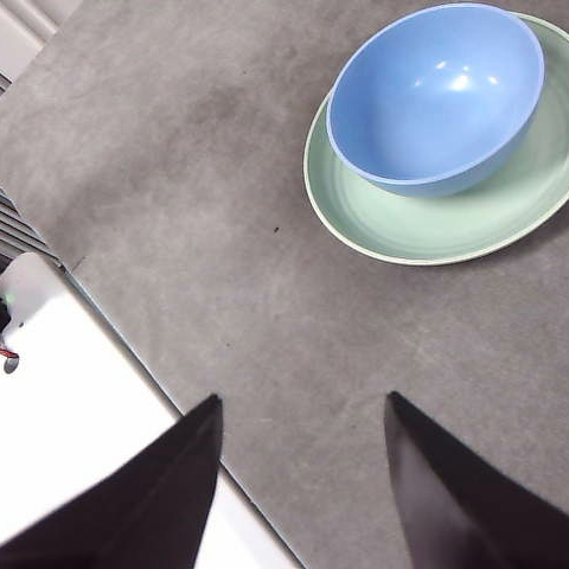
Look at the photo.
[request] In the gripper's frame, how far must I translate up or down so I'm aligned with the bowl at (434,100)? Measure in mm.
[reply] 55 up
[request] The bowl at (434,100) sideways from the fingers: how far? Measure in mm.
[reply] 98 to the right
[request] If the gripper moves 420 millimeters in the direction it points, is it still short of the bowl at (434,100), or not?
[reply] no
